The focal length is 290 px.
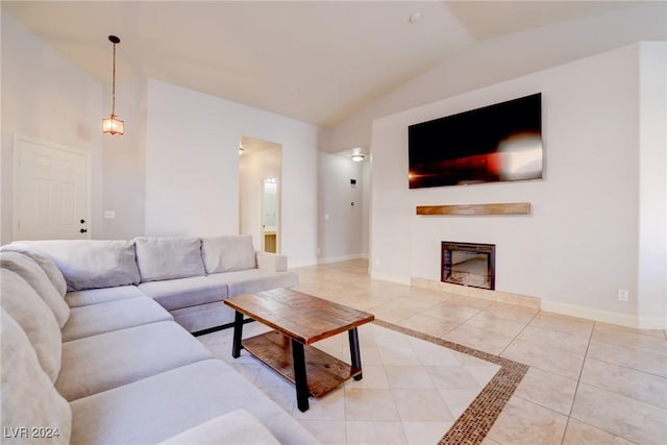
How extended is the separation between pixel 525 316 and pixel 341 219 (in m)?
4.57

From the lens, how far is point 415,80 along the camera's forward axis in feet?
16.2

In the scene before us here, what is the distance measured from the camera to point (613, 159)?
3.03 meters

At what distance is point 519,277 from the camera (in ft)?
11.9

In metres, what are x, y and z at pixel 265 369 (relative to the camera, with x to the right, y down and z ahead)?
(-0.50, 1.07, 2.10)

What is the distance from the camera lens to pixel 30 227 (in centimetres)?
375

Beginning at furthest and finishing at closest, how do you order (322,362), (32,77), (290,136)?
(290,136)
(32,77)
(322,362)

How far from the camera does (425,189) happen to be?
14.9 ft

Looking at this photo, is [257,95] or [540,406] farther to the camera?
[257,95]

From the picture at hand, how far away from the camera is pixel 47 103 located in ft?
12.7

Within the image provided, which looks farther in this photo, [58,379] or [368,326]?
[368,326]

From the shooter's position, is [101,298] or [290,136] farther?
[290,136]

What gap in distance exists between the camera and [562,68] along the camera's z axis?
3342 mm

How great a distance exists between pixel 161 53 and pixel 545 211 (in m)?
5.30

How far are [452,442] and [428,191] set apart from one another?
3.59 metres

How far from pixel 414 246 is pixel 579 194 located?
2.17 metres

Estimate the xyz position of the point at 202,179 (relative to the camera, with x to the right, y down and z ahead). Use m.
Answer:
(-2.24, -0.73, 4.95)

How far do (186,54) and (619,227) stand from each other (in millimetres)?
5565

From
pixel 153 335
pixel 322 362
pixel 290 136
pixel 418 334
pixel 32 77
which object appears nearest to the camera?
pixel 153 335

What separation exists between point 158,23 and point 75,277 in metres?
2.95

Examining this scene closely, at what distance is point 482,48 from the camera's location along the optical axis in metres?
4.20

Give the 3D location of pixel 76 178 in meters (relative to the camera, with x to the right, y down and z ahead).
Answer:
(-3.90, -0.66, 4.38)

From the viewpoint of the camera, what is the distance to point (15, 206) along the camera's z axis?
3.51 metres
